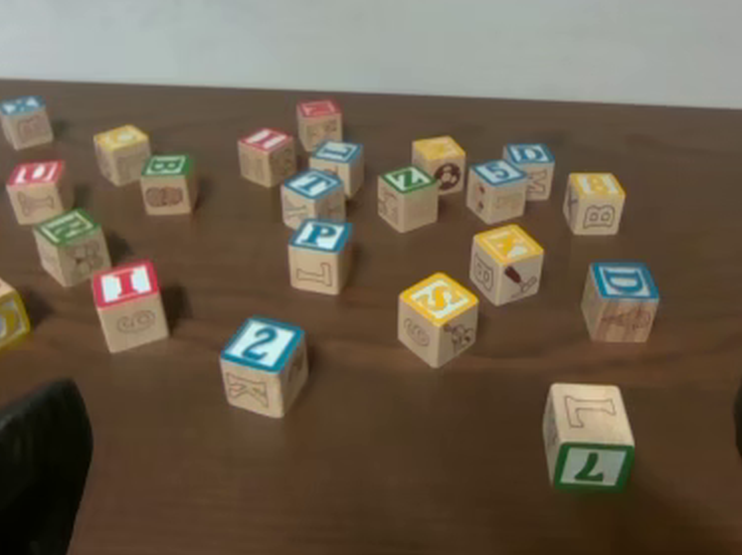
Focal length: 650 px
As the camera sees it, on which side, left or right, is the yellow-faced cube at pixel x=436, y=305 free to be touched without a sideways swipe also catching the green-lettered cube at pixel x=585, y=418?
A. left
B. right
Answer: A
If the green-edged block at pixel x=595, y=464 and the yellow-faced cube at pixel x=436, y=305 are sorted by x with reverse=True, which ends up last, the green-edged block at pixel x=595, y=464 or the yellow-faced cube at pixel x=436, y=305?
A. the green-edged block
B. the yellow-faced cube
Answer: B
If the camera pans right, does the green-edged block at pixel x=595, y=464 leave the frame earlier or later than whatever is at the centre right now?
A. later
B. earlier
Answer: A
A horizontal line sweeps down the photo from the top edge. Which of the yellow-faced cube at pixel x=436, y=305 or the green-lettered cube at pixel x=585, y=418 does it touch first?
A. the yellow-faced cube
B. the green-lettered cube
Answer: A
